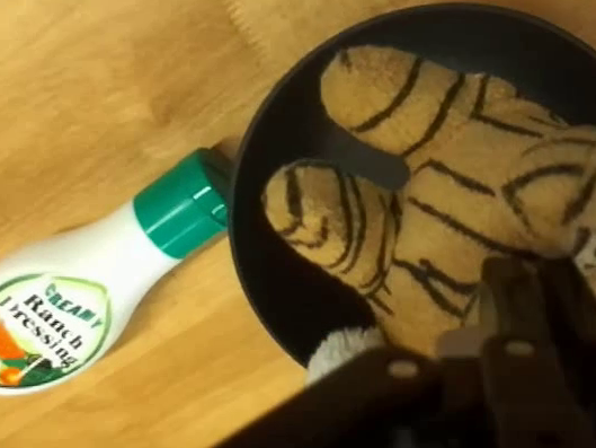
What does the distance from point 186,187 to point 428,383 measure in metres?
0.250

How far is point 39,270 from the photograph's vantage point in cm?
36.9

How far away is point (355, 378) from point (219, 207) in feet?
0.802

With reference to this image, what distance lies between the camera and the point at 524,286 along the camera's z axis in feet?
0.494

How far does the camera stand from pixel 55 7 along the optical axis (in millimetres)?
363

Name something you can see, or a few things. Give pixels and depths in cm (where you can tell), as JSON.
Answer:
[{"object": "bowl", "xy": [530, 43], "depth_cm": 29.8}, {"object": "tiger", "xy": [455, 201]}]

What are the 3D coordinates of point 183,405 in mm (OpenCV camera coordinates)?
(-59, 94, 436)

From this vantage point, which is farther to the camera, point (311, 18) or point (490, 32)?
point (311, 18)

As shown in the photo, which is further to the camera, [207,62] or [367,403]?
[207,62]

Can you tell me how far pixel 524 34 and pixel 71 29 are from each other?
0.193 metres

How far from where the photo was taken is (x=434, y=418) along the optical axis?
118 millimetres

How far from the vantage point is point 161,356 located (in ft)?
1.396

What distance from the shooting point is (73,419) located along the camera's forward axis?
44.5cm

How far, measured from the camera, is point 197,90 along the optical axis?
371 mm

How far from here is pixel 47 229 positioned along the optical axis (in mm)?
404

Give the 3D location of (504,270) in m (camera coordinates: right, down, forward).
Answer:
(0.040, 0.009, 0.158)

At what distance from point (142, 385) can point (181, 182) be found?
13.0cm

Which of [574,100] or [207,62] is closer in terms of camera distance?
[574,100]
